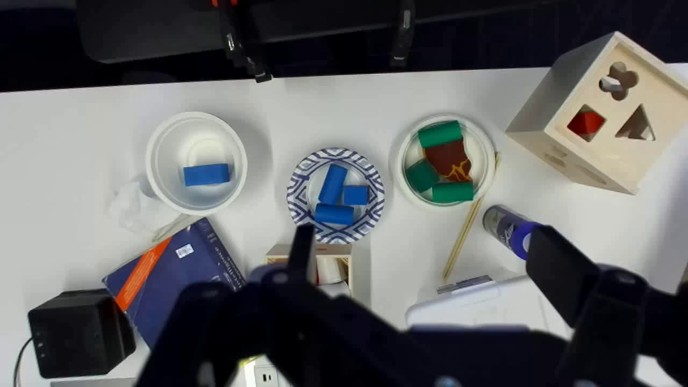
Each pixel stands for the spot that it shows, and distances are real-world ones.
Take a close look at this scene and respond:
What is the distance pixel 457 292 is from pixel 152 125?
539 mm

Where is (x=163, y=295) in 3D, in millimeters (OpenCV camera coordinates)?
(-298, 163, 641)

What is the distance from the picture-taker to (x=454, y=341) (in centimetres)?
9.2

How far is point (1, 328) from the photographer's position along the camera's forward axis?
2.276 ft

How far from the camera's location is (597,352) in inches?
3.07

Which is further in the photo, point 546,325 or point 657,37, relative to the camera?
point 657,37

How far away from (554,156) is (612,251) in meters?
0.205

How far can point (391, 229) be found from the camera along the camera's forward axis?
0.642 meters

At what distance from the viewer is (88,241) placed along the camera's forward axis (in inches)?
26.24

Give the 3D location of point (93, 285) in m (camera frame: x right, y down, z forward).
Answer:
(-0.435, 0.155, 0.677)

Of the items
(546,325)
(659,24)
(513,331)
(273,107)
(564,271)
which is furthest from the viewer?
(659,24)

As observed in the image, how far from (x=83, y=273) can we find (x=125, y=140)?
24.4 cm

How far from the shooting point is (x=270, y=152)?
24.98 inches

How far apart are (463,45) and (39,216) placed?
4.103 ft

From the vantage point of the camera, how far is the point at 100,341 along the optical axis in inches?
24.68

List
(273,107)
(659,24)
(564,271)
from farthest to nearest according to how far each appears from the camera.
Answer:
(659,24) → (273,107) → (564,271)

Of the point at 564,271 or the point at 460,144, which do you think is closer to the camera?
the point at 564,271

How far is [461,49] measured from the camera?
52.41 inches

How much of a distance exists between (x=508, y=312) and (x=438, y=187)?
0.201m

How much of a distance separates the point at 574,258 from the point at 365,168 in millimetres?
479

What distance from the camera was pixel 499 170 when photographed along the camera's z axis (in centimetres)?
62.1

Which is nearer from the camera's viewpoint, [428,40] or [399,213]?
[399,213]

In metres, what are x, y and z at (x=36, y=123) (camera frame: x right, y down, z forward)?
(-0.506, -0.118, 0.644)
